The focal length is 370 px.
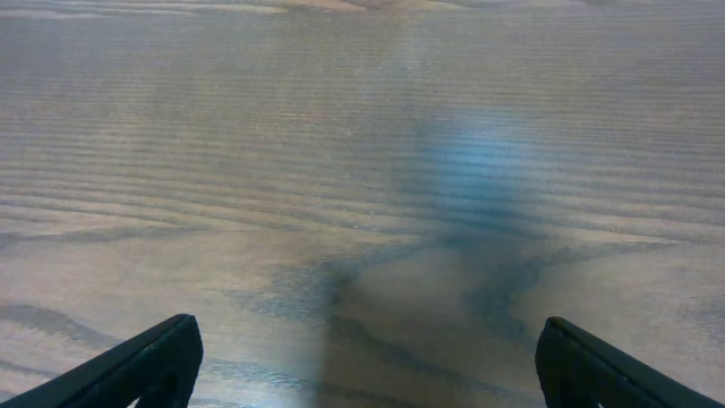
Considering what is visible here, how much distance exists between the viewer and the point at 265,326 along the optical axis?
0.605ft

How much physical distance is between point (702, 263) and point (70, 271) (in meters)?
0.334

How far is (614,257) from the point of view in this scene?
184 mm

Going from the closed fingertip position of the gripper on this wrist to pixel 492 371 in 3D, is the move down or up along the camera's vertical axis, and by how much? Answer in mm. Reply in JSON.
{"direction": "down", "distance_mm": 42}

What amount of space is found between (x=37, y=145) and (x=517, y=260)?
315mm

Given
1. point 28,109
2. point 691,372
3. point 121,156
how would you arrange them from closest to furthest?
point 691,372 < point 121,156 < point 28,109

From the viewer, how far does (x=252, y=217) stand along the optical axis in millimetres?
211

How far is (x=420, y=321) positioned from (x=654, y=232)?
12.9 centimetres

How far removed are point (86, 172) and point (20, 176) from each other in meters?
0.046

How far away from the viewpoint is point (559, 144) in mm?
214

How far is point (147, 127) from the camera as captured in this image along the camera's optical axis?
0.247 m

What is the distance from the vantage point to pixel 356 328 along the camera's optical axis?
0.592 feet

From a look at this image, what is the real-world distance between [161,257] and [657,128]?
295 millimetres

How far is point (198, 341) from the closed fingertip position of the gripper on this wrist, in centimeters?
4.4

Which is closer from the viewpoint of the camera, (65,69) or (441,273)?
(441,273)

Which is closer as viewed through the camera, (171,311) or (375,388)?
(375,388)

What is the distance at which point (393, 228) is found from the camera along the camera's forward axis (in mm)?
201

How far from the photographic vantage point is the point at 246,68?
26.2cm

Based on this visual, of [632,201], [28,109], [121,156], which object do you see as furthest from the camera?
[28,109]

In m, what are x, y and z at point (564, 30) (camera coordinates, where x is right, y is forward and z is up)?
(0.138, 0.252, 0.121)

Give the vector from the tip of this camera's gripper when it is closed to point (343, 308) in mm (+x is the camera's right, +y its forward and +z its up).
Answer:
(-10, 90, -18)

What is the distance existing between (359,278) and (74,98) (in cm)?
25.0

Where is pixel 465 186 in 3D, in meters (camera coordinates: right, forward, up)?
(0.056, 0.208, 0.010)

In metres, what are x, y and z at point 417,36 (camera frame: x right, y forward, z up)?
(0.037, 0.261, 0.120)

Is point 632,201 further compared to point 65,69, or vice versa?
point 65,69

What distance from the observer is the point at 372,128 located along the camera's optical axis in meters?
0.230

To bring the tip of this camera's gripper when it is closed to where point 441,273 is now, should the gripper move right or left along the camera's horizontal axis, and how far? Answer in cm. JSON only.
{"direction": "right", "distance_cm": 4.0}
